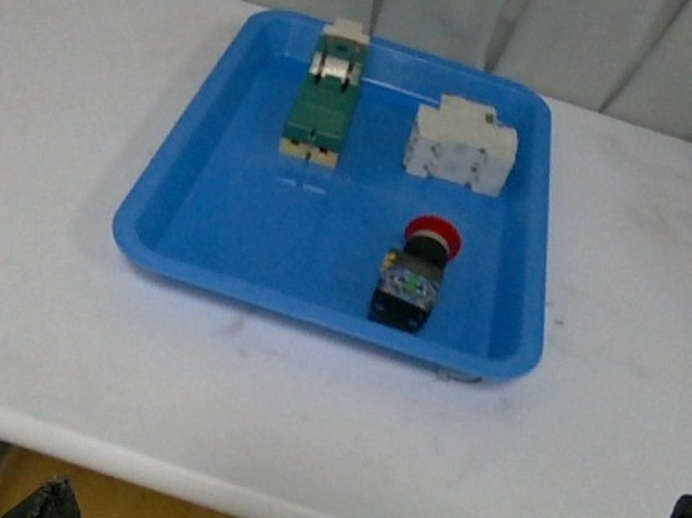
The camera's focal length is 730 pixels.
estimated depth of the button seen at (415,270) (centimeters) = 44.5
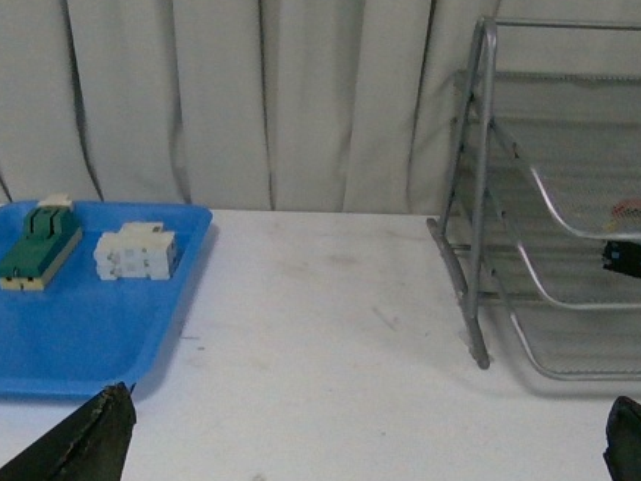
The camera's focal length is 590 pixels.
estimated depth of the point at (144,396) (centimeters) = 45.5
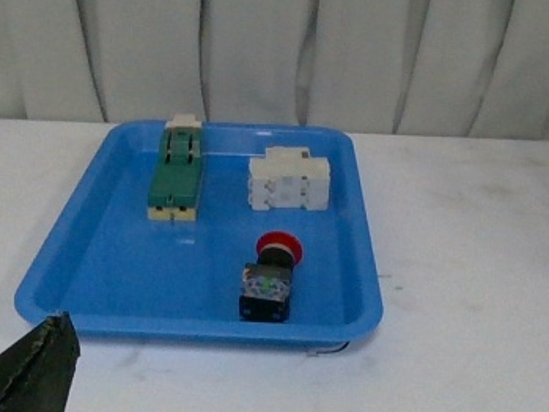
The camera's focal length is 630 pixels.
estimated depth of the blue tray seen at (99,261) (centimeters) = 52.6
